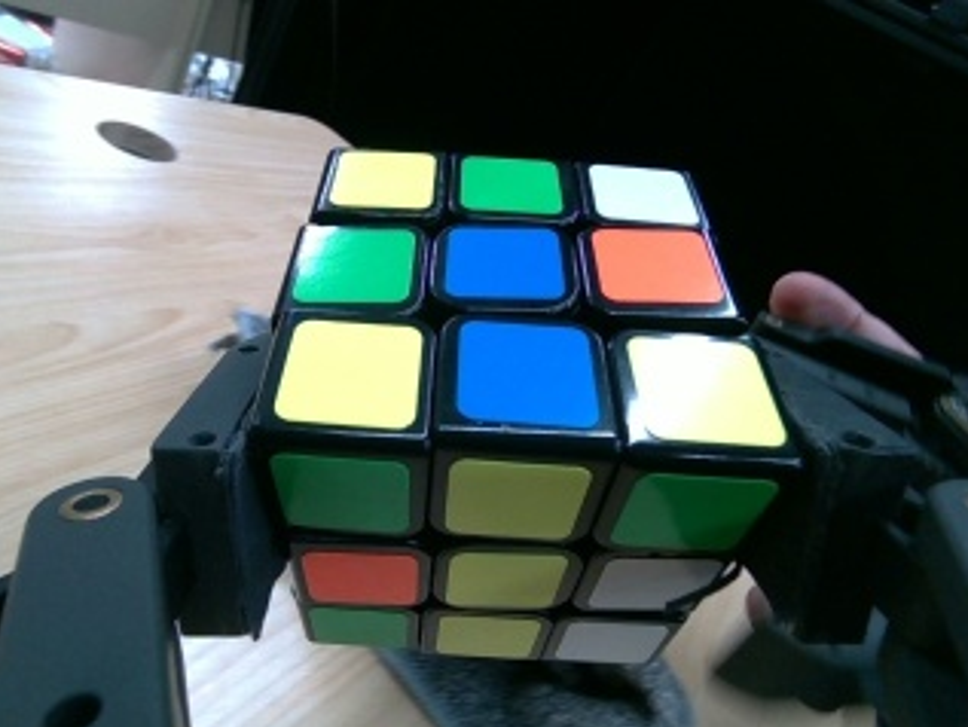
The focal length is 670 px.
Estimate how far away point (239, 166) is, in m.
0.469
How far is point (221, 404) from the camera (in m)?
0.080
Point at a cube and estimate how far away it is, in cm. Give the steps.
Position in the image: (514, 413)
Endpoints: (256, 390), (786, 428)
Size in the image = √((786 − 256)² + (428 − 390)²) = 531 px
Physical size ≈ 5.9 cm
Distance from the camera = focal length × physical size / size in the image = 670 × 5.9 / 531 = 7.4 cm
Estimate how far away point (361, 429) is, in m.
0.073
